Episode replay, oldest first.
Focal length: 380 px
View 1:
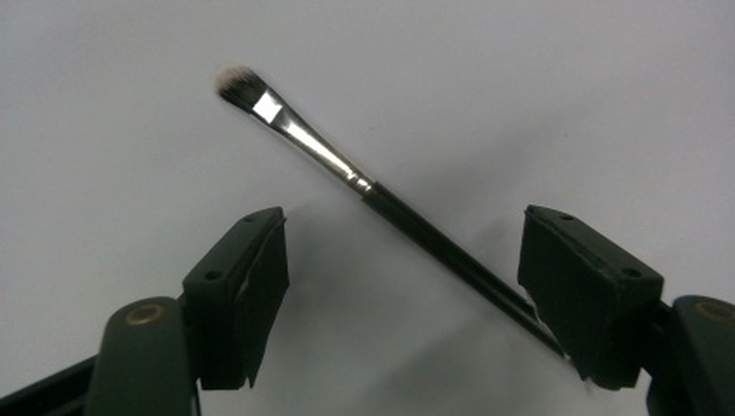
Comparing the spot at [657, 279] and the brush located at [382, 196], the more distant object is the brush located at [382, 196].
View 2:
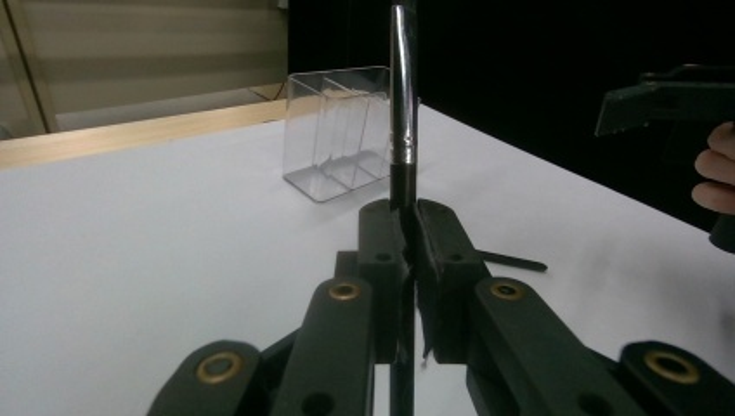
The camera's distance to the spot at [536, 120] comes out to 81.8 cm.
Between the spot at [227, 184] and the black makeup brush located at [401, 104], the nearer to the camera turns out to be the black makeup brush located at [401, 104].
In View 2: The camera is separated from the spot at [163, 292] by 23.5 cm.
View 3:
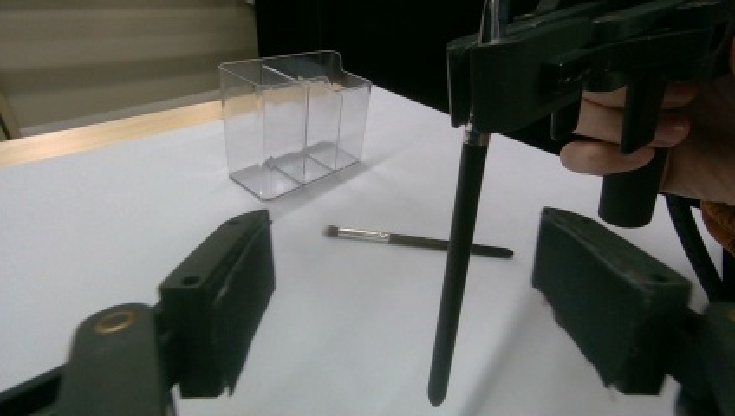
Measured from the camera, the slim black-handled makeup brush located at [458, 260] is 12.2 cm away.
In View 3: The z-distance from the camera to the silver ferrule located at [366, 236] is 29.9 cm.
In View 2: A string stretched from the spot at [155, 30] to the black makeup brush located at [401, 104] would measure 155.1 cm.
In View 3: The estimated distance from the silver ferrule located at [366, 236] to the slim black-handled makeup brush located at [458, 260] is 18.0 cm.
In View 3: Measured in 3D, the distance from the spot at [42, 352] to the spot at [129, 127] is 32.6 cm.
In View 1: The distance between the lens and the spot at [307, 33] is 11.0 cm.
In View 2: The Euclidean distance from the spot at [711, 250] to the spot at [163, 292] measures 53.7 cm.
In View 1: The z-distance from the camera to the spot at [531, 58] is 11.6 cm.
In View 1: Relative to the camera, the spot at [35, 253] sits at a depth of 10.6 cm.
